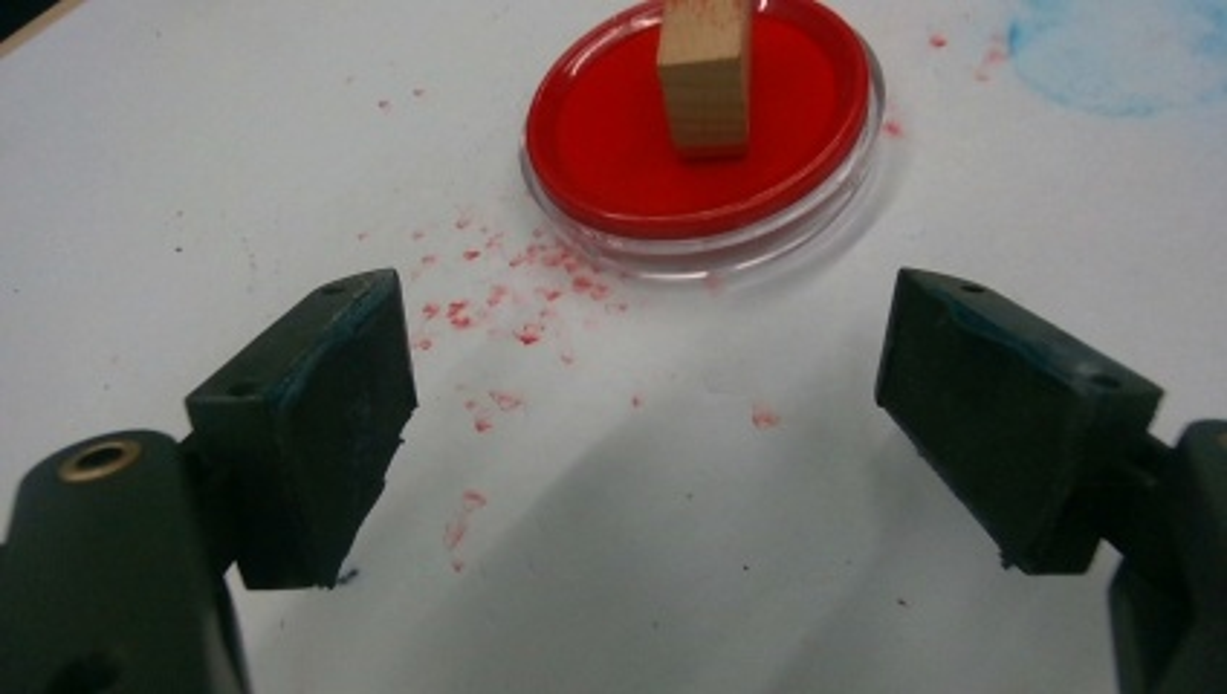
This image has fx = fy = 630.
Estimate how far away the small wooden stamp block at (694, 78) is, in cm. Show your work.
Physical span ≈ 1.5 cm
Opposite edges: (661, 78), (748, 78)
Apparent span = 748 - 661 = 87 px
Distance = focal length * physical span / apparent span = 630 * 1.5 / 87 = 10.9 cm
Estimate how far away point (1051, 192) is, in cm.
12.1
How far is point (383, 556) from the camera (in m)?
0.119
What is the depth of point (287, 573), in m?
0.069
